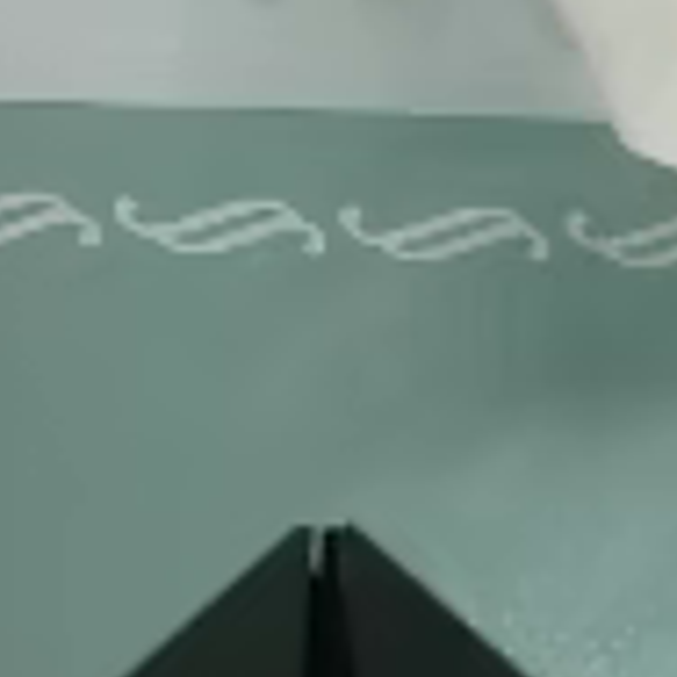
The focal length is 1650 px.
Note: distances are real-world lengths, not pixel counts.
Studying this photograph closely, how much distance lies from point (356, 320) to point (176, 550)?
0.173 ft

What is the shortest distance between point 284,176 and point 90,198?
0.103ft

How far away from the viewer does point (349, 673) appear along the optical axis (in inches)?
6.66

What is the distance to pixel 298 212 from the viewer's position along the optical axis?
26.6 centimetres

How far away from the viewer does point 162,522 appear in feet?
0.938

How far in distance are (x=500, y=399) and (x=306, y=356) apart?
34 mm

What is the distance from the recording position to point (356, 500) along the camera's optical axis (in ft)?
0.936

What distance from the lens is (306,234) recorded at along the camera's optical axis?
10.55 inches

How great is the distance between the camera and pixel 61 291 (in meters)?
0.270

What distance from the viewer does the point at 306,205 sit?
26.6 centimetres

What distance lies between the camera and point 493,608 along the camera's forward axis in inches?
11.58

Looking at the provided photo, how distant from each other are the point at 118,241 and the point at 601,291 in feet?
0.262

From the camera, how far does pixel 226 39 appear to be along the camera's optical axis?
0.256 metres

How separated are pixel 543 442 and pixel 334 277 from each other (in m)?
0.047

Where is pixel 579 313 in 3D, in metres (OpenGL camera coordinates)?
(0.040, 0.004, -0.274)

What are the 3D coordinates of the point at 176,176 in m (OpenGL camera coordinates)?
(-0.026, 0.026, -0.264)

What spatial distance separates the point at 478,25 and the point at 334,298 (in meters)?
0.050

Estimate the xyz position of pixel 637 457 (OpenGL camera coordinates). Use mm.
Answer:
(51, -20, -284)
